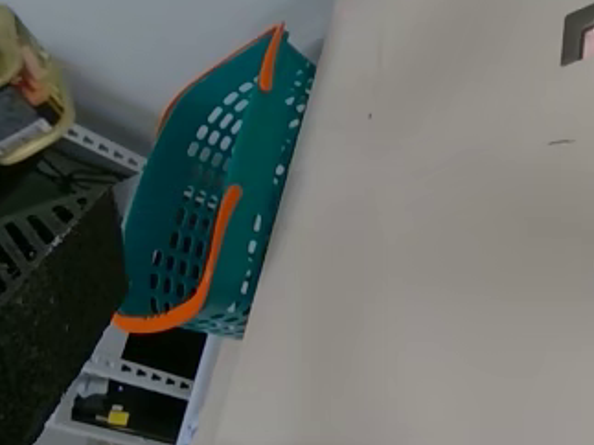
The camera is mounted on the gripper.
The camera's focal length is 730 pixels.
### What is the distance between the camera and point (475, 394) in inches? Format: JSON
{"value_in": 19.1}

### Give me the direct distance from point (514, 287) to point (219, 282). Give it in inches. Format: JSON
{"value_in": 14.1}

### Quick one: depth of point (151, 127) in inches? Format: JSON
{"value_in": 60.0}

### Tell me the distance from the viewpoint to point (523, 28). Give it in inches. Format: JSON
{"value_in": 23.4}

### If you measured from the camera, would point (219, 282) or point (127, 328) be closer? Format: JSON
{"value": "point (219, 282)"}

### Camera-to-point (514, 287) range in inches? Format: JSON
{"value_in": 19.5}

